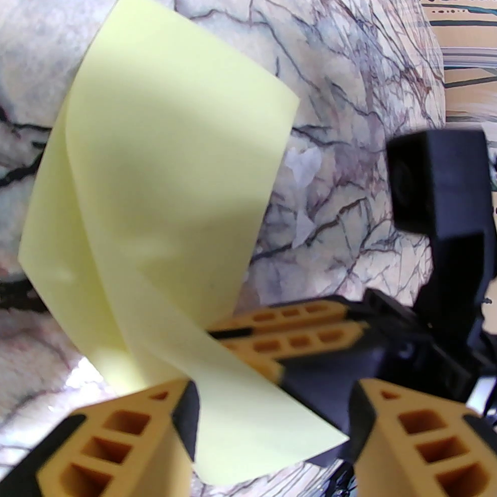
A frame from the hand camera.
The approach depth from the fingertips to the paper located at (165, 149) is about 55 millimetres.
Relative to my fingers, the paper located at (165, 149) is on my left.
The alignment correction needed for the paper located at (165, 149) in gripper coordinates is 32 millimetres left and 56 millimetres up.
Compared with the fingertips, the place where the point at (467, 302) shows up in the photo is higher.
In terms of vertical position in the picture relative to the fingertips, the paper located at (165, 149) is further up.
